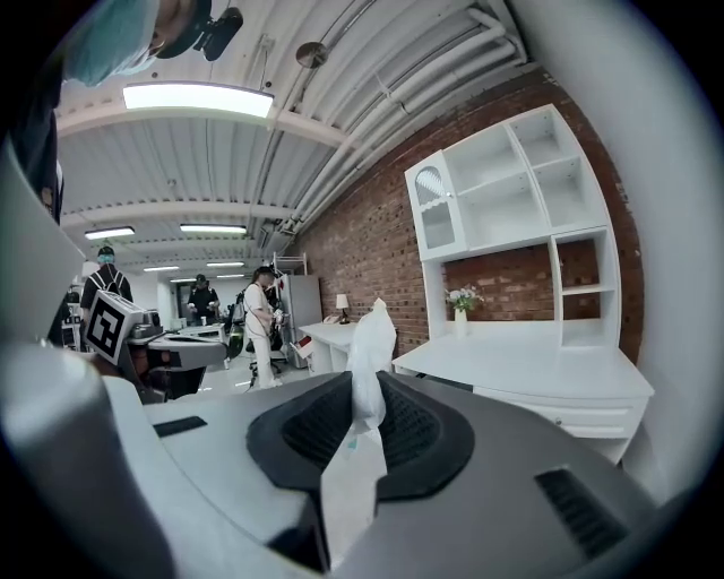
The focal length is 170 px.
The image puts point column 419, row 301 at a depth of 145 centimetres.
Of the two, point column 503, row 369 and point column 371, row 300, the one nearest the camera is point column 503, row 369.
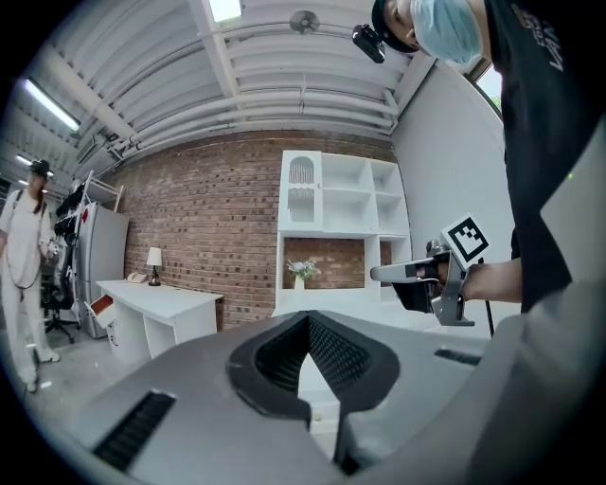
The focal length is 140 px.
The image puts point column 362, row 134 at a depth of 149 centimetres.
Of the two, point column 335, row 285 and point column 302, row 231, the one nearest the camera is point column 302, row 231.
